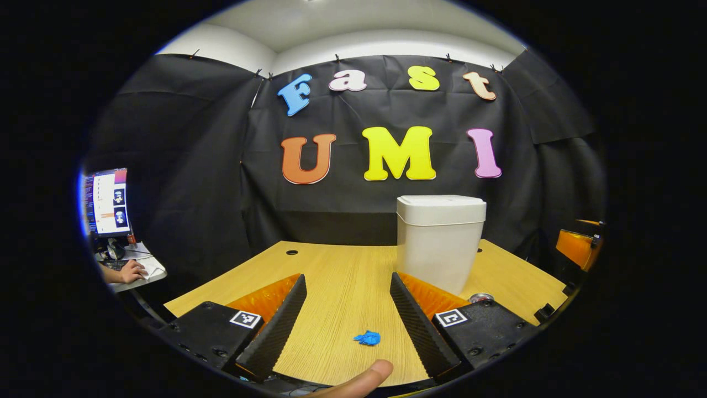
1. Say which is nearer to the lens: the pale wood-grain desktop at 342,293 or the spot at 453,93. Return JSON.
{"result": "pale wood-grain desktop at 342,293"}
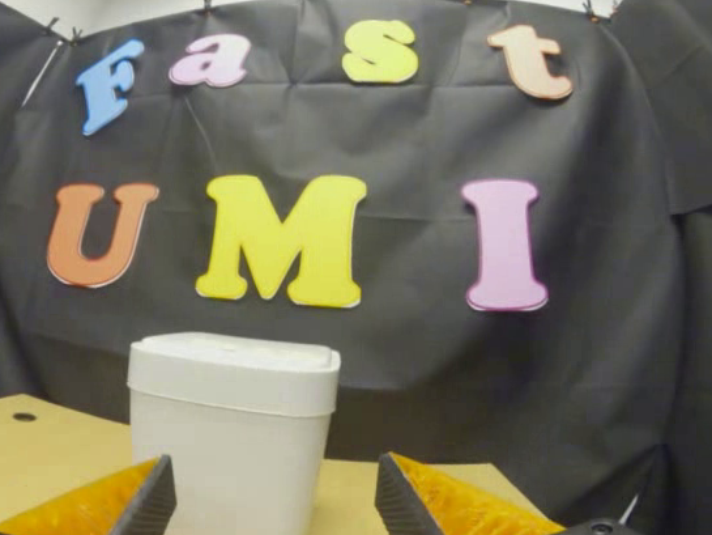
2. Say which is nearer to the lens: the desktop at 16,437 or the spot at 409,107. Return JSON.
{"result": "desktop at 16,437"}
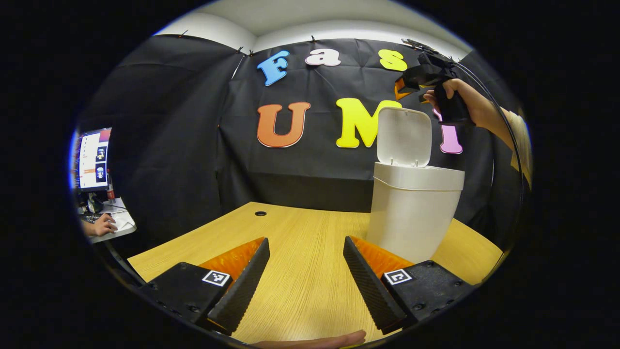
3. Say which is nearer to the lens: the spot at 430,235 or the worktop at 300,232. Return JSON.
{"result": "spot at 430,235"}
